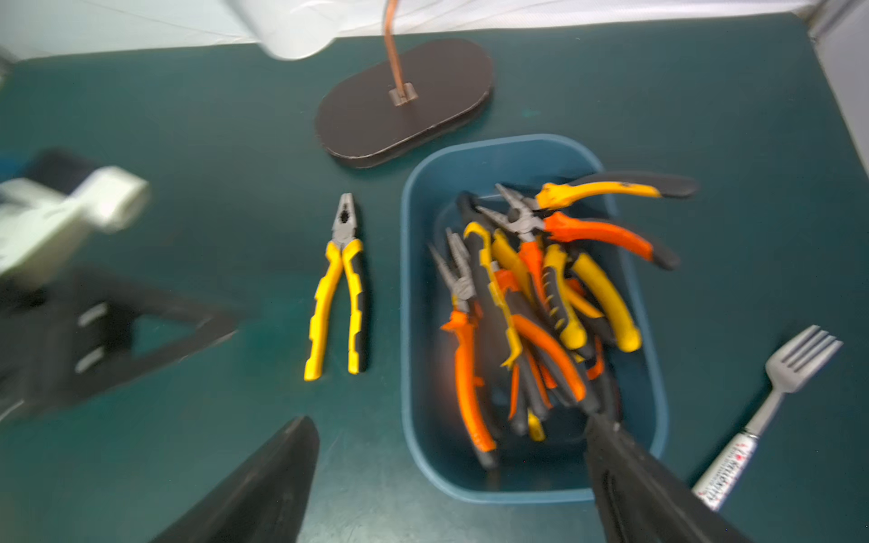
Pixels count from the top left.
You're trying to reach the fork. Move left or right?
(A) left
(B) right
B
Distance the end effector must still advance to come level with the fork?
(A) 8.9 cm
(B) 12.6 cm
(C) 24.9 cm
(D) 17.7 cm
B
